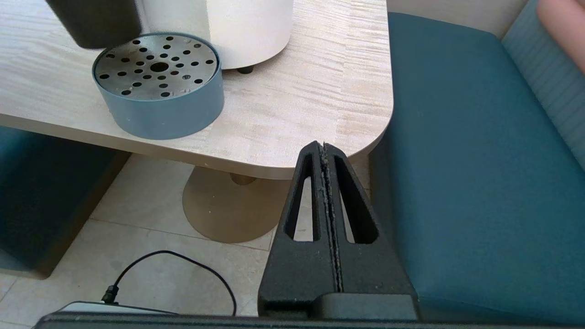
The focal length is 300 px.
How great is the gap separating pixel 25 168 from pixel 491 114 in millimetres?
1227

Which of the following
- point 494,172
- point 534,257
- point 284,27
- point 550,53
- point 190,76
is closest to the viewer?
point 190,76

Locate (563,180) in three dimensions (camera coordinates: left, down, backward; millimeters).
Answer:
(-667, 35, -724)

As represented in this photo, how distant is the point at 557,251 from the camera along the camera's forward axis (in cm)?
60.4

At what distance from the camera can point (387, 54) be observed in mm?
448

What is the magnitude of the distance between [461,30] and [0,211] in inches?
61.07

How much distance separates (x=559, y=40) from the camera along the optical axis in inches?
34.72

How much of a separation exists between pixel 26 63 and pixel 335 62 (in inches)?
15.16

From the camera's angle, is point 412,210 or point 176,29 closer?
point 176,29

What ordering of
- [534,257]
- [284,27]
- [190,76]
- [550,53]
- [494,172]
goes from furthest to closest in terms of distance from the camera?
[550,53] > [494,172] > [534,257] > [284,27] > [190,76]

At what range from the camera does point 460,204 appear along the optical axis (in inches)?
25.55

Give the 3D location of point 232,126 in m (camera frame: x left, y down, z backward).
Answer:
(0.067, -0.043, -0.320)

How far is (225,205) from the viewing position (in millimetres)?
1050

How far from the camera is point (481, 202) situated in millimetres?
657

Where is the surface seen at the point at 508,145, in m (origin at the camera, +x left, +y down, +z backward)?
(-0.570, -0.055, -0.778)

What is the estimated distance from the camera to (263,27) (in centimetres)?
34.1

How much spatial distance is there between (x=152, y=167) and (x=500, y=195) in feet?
3.69

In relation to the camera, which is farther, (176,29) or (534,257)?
(534,257)

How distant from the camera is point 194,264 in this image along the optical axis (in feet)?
3.03

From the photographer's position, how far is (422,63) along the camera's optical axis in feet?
3.25

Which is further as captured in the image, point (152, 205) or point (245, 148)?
point (152, 205)

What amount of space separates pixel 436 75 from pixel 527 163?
0.38 metres

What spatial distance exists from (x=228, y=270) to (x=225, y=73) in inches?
28.28
